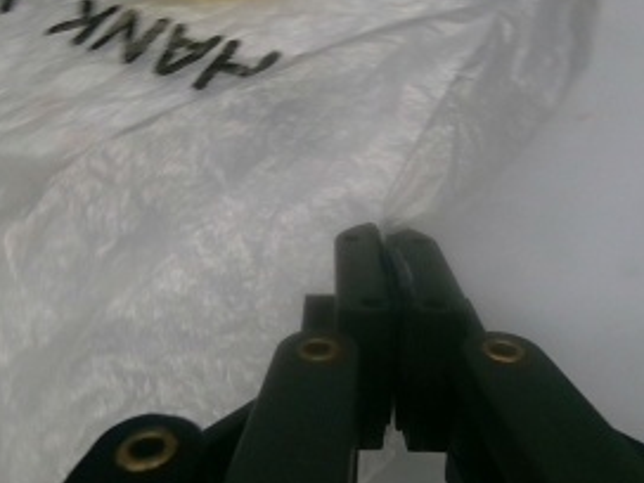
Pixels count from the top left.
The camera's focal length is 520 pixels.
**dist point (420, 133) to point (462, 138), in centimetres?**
Close to 1.4 centimetres.

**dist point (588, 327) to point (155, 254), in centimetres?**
Close to 12.3 centimetres.

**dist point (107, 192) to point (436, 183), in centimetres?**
Close to 10.3 centimetres.

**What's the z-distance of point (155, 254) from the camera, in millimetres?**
It's 153 millimetres away.

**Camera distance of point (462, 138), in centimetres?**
I'd say 16.3 centimetres.

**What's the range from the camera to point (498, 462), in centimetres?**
Its depth is about 5.9 centimetres.

